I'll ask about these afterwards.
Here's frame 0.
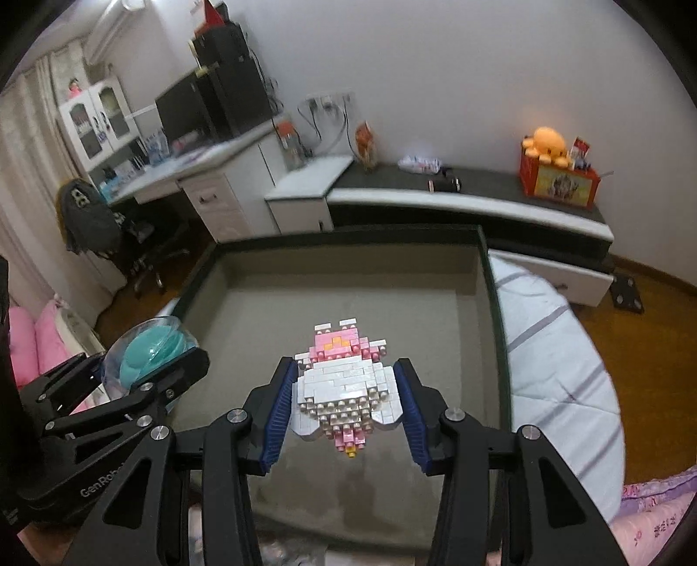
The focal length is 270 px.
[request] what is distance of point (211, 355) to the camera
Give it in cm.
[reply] around 25 centimetres
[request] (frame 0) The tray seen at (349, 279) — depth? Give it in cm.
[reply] around 27 centimetres
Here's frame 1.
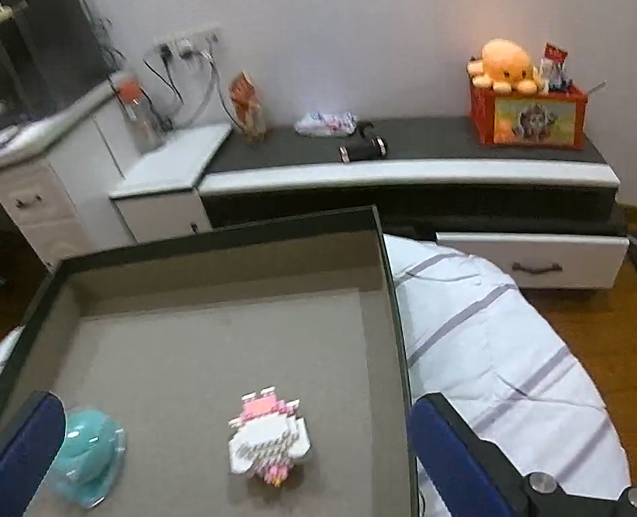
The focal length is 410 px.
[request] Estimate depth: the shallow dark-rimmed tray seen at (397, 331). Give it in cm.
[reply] around 23 centimetres
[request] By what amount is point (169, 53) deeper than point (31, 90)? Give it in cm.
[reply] around 24 centimetres
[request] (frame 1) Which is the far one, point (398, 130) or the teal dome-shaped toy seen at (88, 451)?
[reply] point (398, 130)
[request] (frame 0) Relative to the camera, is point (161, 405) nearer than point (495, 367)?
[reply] yep
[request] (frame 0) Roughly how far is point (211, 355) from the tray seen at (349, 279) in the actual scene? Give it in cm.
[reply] around 16 centimetres
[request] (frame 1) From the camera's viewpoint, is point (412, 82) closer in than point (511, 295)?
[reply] nope
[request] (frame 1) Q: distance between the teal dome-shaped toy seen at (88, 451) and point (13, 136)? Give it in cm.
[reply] around 122 centimetres
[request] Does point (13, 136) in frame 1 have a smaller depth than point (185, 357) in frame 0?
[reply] nope
